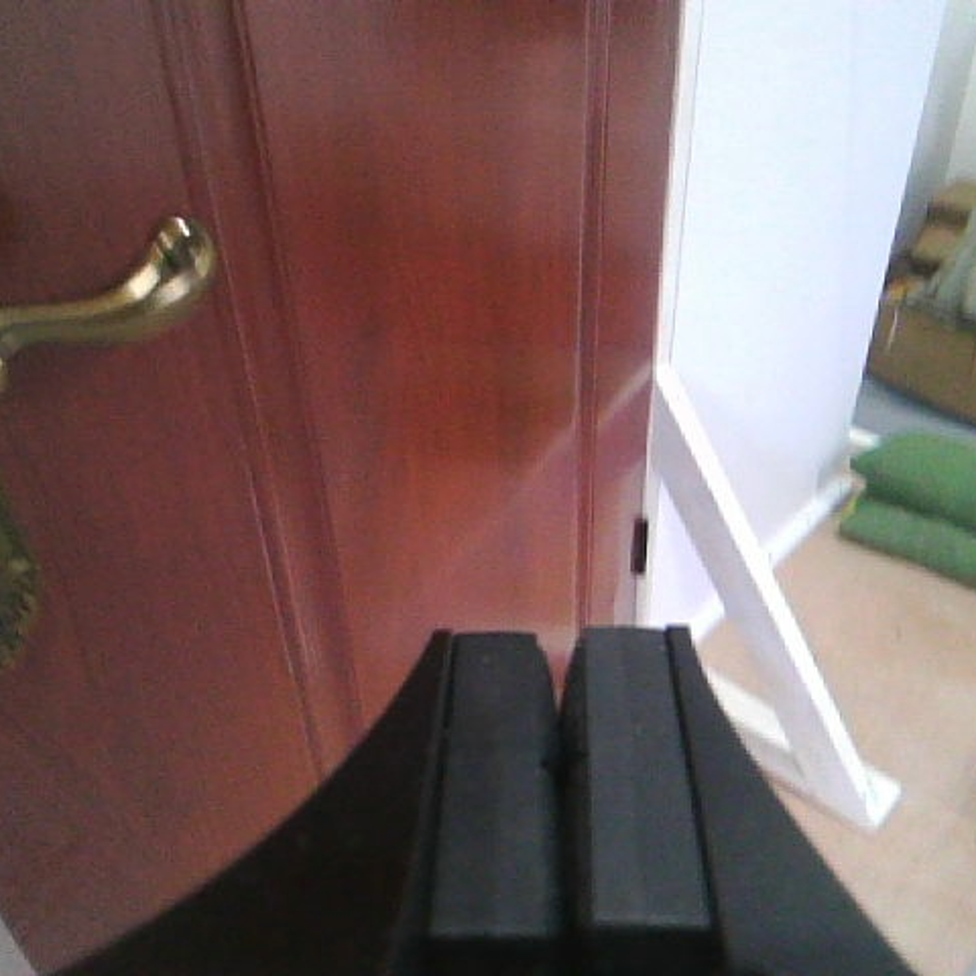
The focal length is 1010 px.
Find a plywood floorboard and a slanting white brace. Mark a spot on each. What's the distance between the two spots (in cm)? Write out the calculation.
Plywood floorboard: at (950, 682), depth ≈ 163.3 cm
Slanting white brace: at (800, 743), depth ≈ 141.3 cm
Offset across the image ≈ 29.6 cm
Depth offset = 163.3 − 141.3 = 22.0 cm
Distance = √(offset across the image² + depth offset²) = √(29.6² + 22.0²) = 36.9 cm
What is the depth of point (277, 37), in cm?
48.5
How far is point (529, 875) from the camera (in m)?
0.080
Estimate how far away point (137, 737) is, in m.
0.554
